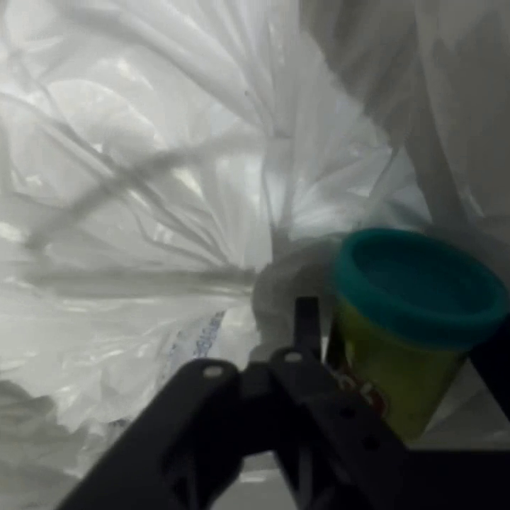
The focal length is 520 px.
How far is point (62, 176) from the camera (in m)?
0.16
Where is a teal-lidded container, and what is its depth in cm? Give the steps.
Position in the image: (418, 297)
Edge pixels: (354, 376), (449, 244)
Size in the image = √((449 − 354)² + (376 − 244)²) = 163 px
Real size ≈ 5.1 cm
Distance = focal length × real size ÷ size in the image = 520 × 5.1 ÷ 163 = 16.3 cm
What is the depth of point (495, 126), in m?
0.15
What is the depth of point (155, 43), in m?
0.14
